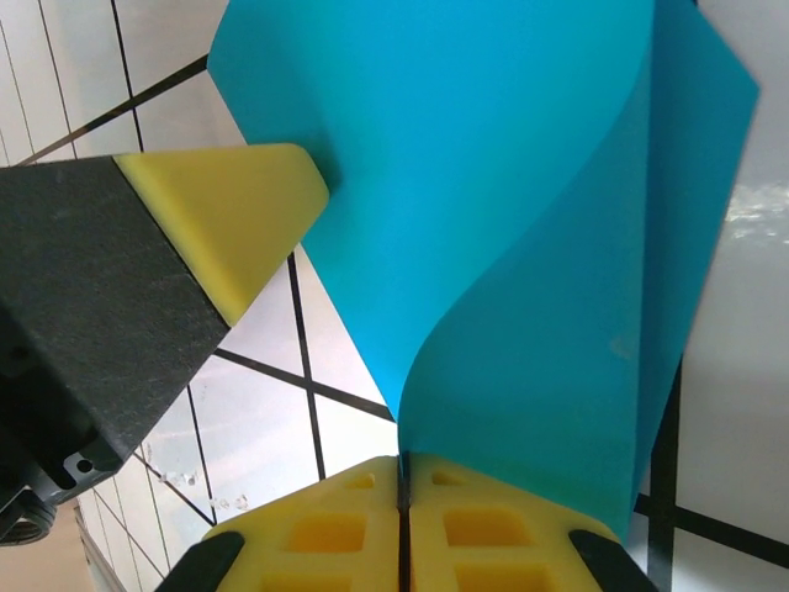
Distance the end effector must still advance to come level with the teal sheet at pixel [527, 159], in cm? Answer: approximately 1.7 cm
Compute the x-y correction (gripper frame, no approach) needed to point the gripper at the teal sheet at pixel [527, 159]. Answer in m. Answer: 0.020 m to the right, 0.057 m up
